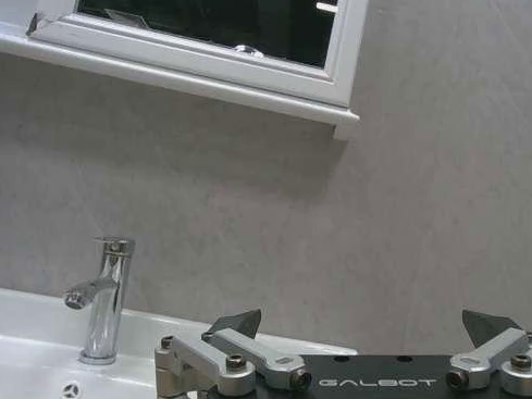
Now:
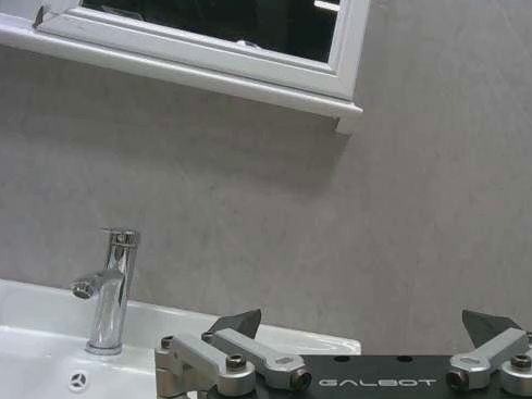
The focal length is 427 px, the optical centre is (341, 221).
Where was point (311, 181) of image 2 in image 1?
[308, 188]
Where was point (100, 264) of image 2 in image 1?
[94, 273]
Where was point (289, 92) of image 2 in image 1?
[285, 100]
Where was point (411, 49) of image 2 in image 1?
[409, 54]
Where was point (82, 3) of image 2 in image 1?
[76, 10]
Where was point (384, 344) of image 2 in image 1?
[382, 349]
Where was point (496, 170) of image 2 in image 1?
[495, 176]
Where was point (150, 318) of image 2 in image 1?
[145, 326]
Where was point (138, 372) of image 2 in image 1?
[133, 382]
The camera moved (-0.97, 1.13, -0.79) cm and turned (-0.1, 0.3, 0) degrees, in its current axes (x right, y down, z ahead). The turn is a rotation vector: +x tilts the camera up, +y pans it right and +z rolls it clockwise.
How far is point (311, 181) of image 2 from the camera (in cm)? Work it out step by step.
In image 1: (308, 188)
Lens distortion: small
Without the rotation = (308, 188) rotated by (0.1, -0.3, 0) degrees = (306, 187)
Parallax in y = 187 − 181 = 6 px, too small to triangulate
Depth ≈ 76.3 cm
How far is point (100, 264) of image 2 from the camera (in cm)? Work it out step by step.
In image 1: (94, 273)
Lens distortion: small
Without the rotation = (94, 273) rotated by (0.1, -0.3, 0) degrees = (91, 272)
Parallax in x = 91 − 100 = -9 px, too small to triangulate
Depth ≈ 71.6 cm
